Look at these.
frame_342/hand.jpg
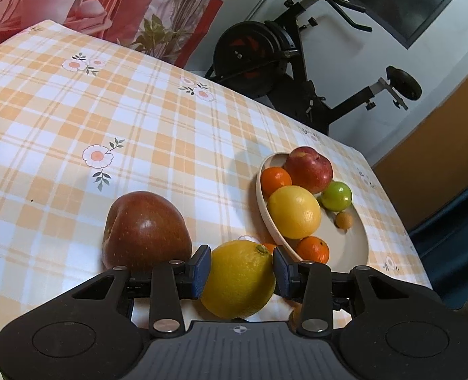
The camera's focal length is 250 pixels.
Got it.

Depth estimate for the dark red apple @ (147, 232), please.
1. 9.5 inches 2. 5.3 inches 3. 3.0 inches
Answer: 2. 5.3 inches
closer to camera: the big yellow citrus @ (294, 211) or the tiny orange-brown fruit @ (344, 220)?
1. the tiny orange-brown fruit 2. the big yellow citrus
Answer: 2. the big yellow citrus
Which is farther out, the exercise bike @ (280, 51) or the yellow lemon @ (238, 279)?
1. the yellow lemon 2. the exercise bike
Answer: 2. the exercise bike
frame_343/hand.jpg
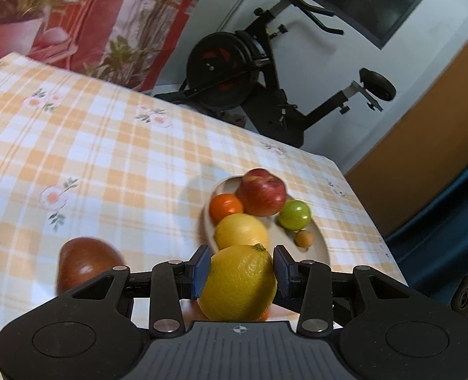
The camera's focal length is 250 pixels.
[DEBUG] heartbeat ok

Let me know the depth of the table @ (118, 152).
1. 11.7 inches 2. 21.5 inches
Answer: 1. 11.7 inches
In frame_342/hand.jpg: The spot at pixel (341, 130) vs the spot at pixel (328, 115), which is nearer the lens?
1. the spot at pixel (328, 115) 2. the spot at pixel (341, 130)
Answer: 1. the spot at pixel (328, 115)
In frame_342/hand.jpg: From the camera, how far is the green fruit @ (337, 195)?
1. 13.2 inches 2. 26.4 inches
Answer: 1. 13.2 inches
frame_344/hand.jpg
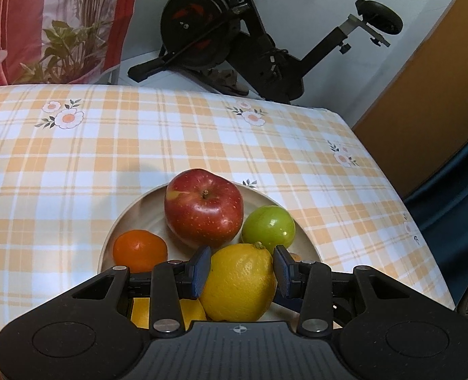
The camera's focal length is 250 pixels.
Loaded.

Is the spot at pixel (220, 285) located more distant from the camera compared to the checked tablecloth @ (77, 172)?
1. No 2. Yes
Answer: 1. No
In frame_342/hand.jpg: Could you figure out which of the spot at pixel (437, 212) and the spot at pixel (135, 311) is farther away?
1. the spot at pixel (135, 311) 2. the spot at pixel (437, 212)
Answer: 2. the spot at pixel (437, 212)
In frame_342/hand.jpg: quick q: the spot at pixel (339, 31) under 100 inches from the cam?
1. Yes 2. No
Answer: 1. Yes
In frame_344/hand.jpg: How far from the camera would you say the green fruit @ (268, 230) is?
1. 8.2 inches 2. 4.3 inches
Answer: 1. 8.2 inches
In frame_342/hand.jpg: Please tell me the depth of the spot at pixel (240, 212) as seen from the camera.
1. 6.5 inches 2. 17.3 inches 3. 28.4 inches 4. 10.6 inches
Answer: 4. 10.6 inches
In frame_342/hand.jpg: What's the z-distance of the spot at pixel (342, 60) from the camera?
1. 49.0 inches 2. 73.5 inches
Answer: 1. 49.0 inches
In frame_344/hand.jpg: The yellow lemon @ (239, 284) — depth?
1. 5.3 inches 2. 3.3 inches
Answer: 1. 5.3 inches
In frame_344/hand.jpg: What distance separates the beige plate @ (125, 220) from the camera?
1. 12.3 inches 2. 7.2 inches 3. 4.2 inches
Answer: 2. 7.2 inches
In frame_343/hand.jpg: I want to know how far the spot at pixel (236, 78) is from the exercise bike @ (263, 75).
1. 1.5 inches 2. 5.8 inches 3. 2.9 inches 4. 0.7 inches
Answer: 2. 5.8 inches
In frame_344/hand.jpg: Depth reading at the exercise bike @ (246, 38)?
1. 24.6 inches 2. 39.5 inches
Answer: 2. 39.5 inches
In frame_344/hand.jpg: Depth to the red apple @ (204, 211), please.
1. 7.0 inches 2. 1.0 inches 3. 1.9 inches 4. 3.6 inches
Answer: 1. 7.0 inches
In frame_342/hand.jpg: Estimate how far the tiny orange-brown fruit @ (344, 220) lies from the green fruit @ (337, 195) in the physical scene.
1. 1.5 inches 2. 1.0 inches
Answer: 1. 1.5 inches
